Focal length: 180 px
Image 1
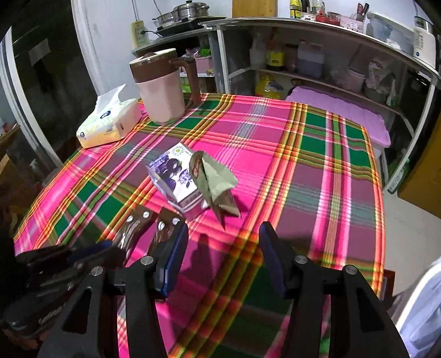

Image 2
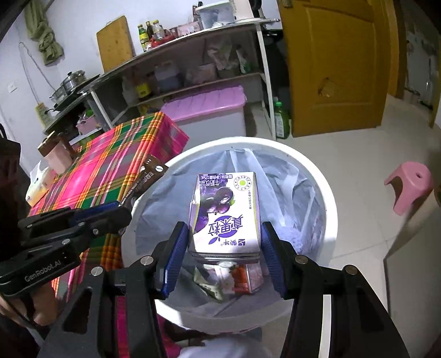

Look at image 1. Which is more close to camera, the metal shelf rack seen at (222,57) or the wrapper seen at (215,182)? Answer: Comparing the metal shelf rack seen at (222,57) with the wrapper seen at (215,182), the nearer to the camera is the wrapper.
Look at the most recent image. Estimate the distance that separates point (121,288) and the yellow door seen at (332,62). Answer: The real-world distance between point (121,288) and the yellow door seen at (332,62) is approximately 1136 mm.
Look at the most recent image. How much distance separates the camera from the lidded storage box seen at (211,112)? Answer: The z-distance from the camera to the lidded storage box seen at (211,112) is 854 mm.
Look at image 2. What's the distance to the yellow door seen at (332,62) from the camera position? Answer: The depth of the yellow door seen at (332,62) is 661 mm.
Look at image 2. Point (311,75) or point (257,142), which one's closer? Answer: Between point (311,75) and point (257,142), the nearer to the camera turns out to be point (257,142).
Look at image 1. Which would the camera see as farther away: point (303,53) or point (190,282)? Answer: For point (303,53) versus point (190,282), the deeper object is point (303,53).
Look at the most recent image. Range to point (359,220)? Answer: The camera is separated from point (359,220) by 586 mm.
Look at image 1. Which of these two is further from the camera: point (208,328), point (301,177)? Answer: Looking at point (208,328) and point (301,177), the one further back is point (301,177).
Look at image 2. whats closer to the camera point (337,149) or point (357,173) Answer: Between point (337,149) and point (357,173), the one closer to the camera is point (357,173).
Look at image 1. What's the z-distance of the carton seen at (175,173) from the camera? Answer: The image puts the carton seen at (175,173) at a depth of 172 mm.
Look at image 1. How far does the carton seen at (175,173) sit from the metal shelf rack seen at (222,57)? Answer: The distance separating the metal shelf rack seen at (222,57) and the carton seen at (175,173) is roughly 834 mm.
